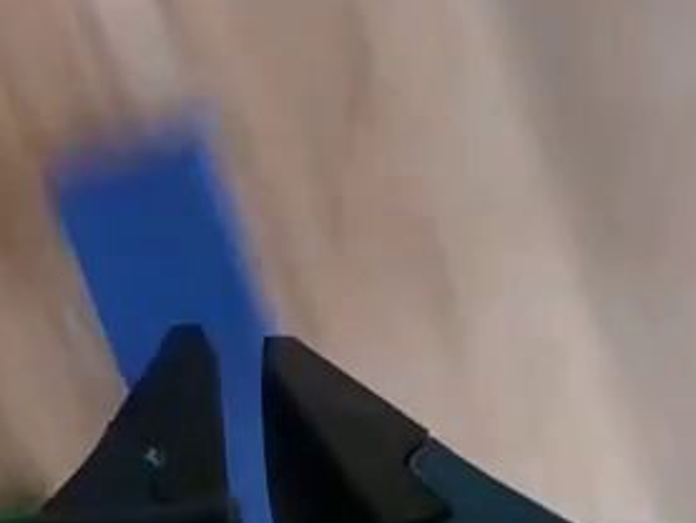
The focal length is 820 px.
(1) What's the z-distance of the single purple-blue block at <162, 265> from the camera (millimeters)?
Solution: about 135mm
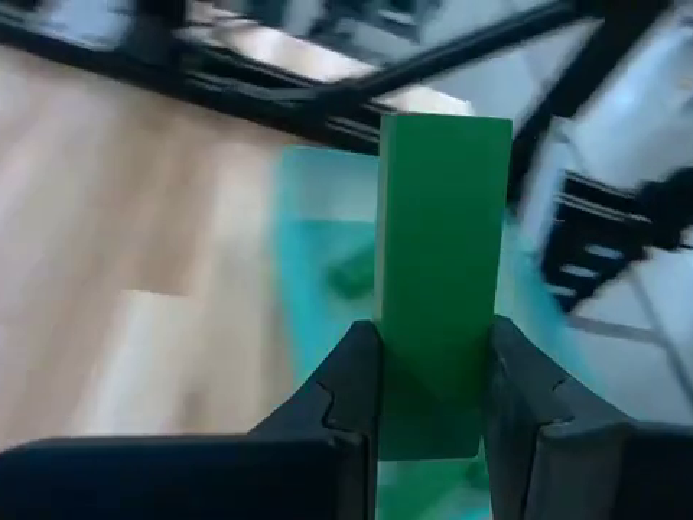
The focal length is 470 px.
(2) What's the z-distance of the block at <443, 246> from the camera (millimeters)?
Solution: about 93mm
